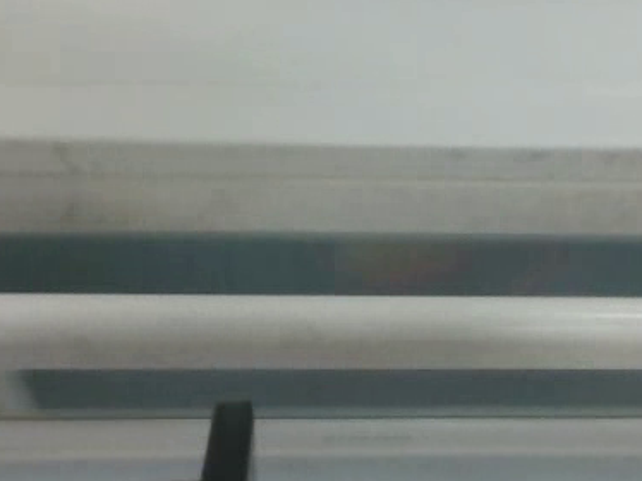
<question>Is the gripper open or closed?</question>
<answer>This cannot be determined from the visible portion of the gripper.</answer>
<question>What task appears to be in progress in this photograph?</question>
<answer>Possibly approaching a horizontal bar</answer>
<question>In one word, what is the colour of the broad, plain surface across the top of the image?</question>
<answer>White</answer>
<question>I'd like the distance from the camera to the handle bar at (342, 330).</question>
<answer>~291 millimetres</answer>
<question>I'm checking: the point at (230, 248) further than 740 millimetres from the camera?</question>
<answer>no</answer>
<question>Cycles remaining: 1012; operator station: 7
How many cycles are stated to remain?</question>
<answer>1012 cycles</answer>
